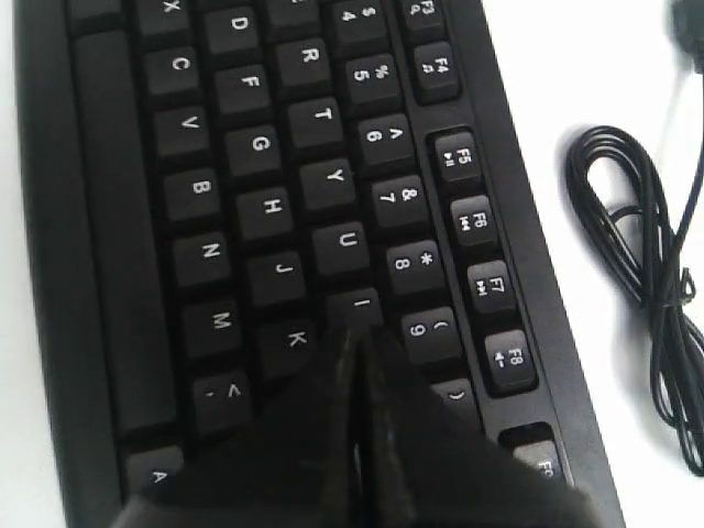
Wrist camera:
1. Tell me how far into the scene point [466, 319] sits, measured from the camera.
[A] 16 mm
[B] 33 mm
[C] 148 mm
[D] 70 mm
[C] 148 mm
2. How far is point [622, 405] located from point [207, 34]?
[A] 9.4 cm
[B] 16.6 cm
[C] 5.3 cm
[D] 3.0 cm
[B] 16.6 cm
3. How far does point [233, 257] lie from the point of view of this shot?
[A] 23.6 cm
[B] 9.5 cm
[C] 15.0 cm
[C] 15.0 cm
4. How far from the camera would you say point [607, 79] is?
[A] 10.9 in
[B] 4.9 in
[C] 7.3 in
[C] 7.3 in
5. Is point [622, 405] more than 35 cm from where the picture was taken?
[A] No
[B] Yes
[A] No
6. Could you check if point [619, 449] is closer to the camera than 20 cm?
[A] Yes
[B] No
[A] Yes
